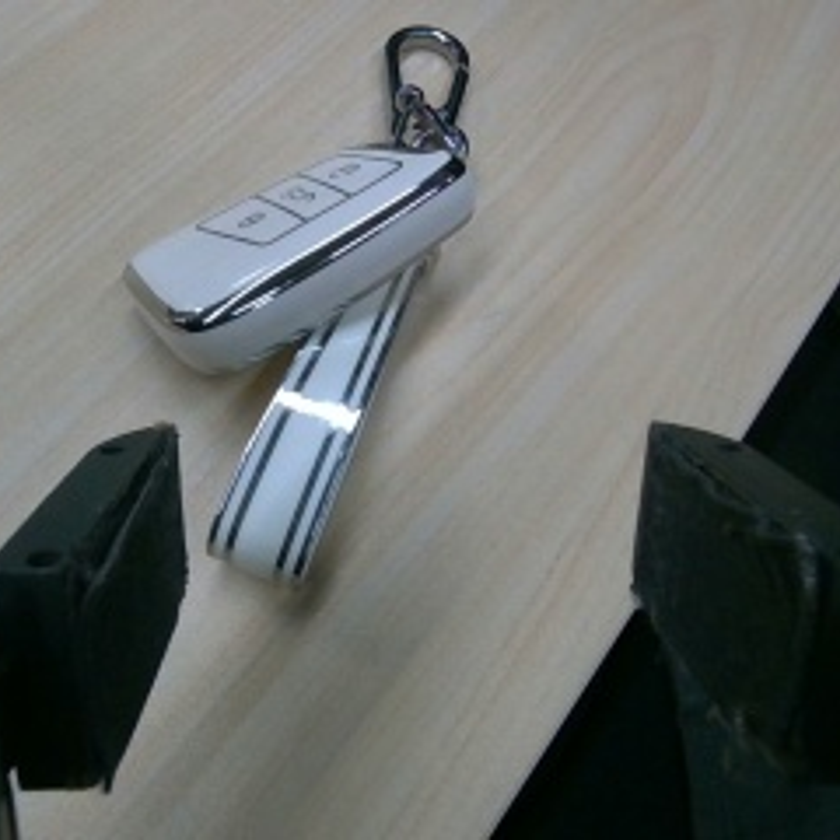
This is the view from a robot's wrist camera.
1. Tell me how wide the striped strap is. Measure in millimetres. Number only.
16
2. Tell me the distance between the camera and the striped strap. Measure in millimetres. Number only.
135
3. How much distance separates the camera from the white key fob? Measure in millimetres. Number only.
136
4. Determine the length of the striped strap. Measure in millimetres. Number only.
55
